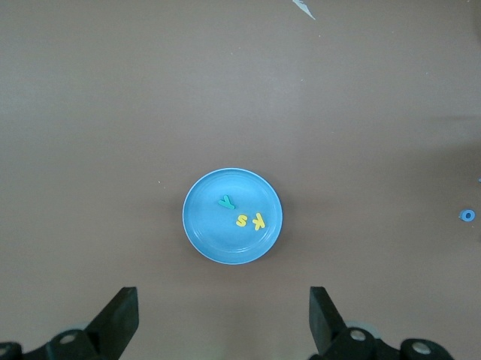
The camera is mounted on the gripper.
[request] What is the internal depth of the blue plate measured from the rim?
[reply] Around 18 mm
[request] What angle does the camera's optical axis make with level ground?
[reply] Around 81 degrees
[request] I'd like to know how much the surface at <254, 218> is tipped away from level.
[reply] Around 7 degrees
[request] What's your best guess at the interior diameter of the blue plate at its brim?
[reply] Around 187 mm
